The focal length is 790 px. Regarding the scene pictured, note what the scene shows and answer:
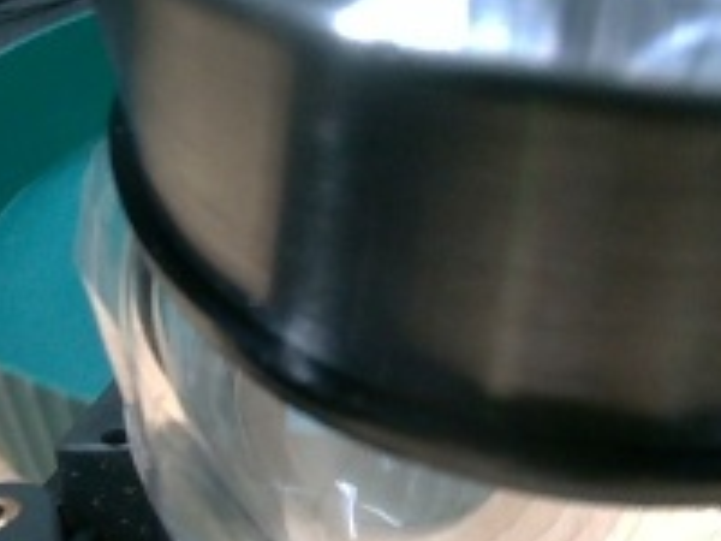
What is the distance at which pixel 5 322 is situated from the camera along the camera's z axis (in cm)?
31.5

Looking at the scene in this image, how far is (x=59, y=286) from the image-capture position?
1.089 feet

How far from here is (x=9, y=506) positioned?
2.78 inches

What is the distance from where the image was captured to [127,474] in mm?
76

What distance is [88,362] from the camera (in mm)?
305
